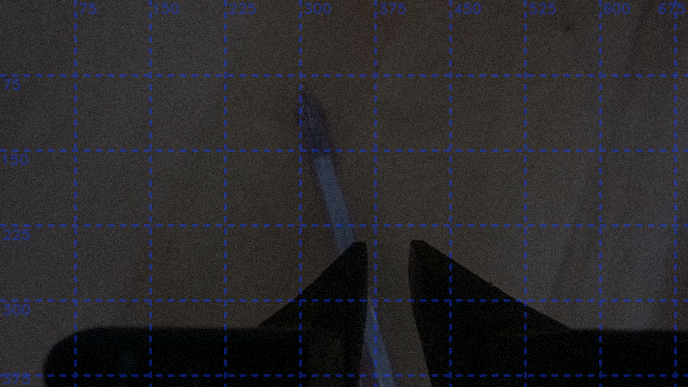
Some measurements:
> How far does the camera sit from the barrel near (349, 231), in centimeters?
The range from the camera to the barrel near (349, 231) is 11.4 cm.
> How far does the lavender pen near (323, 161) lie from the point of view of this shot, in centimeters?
The camera is separated from the lavender pen near (323, 161) by 11.4 cm.
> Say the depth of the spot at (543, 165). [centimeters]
Relative to the camera, the spot at (543, 165) sits at a depth of 13.1 cm.
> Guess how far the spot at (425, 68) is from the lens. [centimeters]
The photo places the spot at (425, 68) at a depth of 12.3 cm.
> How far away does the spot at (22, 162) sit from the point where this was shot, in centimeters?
The camera sees the spot at (22, 162) at a depth of 10.0 cm.
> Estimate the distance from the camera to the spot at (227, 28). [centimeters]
Along the camera's viewing axis, the spot at (227, 28) is 11.2 cm out.
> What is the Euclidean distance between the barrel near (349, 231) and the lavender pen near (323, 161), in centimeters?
Going straight from the barrel near (349, 231) to the lavender pen near (323, 161) covers 2.4 cm.
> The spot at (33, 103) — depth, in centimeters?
The distance from the camera to the spot at (33, 103) is 10.1 cm.
